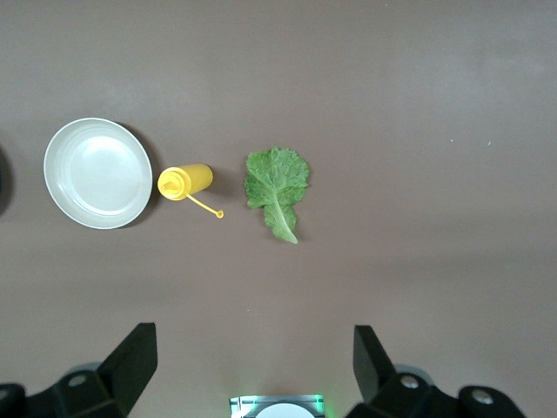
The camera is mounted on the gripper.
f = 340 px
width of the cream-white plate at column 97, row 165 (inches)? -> 7.7 inches
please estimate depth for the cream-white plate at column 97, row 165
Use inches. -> 24.2 inches
